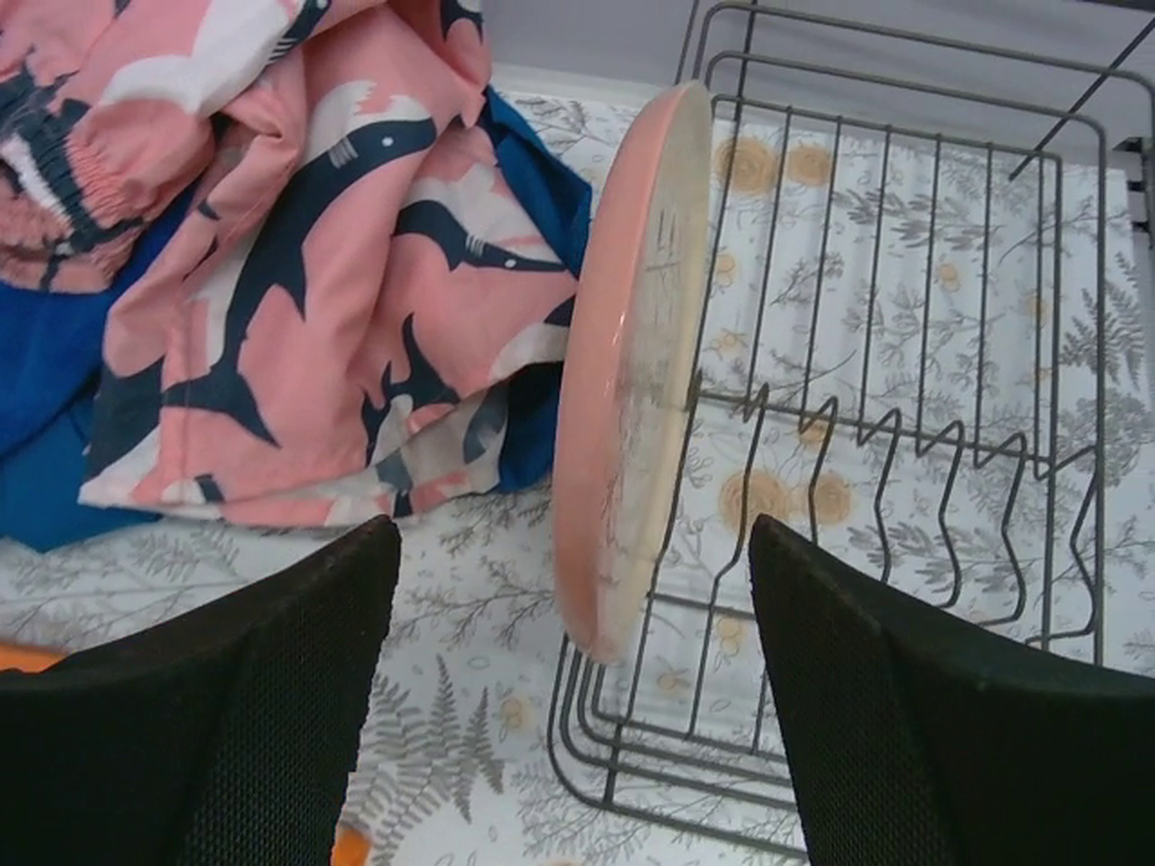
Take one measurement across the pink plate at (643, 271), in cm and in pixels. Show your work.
Physical size: about 17.2 cm
Edge pixels: (589, 656), (667, 91)
Size in pixels = sqrt((667 - 589)^2 + (656 - 91)^2) = 570 px
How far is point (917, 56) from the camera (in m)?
0.392
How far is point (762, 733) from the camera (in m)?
0.355
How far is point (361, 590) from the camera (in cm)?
12.4
